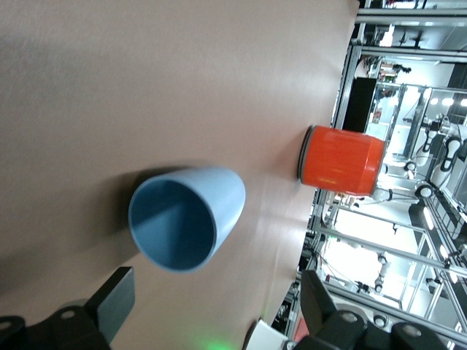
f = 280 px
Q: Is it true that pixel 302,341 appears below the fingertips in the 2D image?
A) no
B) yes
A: B)
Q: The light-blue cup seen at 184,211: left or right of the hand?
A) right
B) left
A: B)
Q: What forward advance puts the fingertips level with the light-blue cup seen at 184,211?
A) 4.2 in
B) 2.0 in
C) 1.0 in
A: A)
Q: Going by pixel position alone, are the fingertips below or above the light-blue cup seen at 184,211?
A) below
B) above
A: A)
